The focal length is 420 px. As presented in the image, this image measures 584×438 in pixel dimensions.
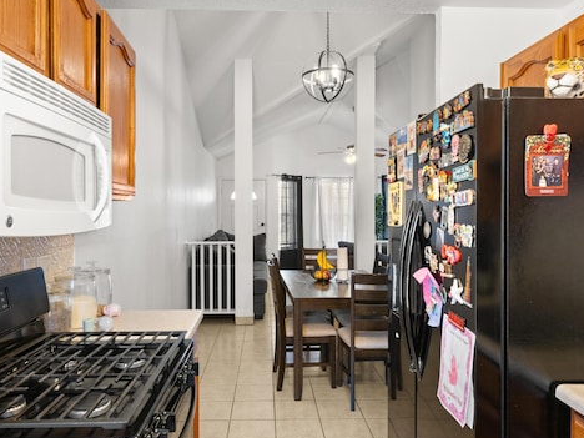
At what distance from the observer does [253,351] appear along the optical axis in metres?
4.12

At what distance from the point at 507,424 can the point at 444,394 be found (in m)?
0.24

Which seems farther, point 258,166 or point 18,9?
point 258,166

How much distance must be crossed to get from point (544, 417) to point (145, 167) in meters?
2.81

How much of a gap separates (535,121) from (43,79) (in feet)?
4.62

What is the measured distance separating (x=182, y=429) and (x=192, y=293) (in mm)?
3996

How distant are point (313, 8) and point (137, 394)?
2161 millimetres

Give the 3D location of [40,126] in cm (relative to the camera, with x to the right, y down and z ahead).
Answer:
(-64, -23, 104)

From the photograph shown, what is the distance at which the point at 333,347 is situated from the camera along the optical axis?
3.30 m

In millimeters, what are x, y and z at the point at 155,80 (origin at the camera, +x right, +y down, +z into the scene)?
(-1164, -1178, 3518)

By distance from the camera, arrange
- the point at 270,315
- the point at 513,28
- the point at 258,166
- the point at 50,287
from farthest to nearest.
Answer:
the point at 258,166 > the point at 270,315 > the point at 513,28 > the point at 50,287

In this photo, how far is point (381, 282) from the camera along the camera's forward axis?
2.84 meters

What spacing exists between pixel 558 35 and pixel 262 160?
7.76 meters

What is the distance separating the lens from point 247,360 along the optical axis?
3.87m

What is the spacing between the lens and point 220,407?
9.54 feet

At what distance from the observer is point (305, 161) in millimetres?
9674

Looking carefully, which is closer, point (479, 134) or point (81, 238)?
point (479, 134)

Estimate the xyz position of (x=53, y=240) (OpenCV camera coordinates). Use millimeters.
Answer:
(-1065, 94, 1834)

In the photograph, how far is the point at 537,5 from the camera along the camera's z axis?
2.40 m

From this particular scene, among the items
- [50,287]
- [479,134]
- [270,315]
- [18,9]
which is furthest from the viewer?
[270,315]

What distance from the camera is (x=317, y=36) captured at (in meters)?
4.92

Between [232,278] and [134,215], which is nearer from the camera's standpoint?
[134,215]

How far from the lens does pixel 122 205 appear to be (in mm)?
2620
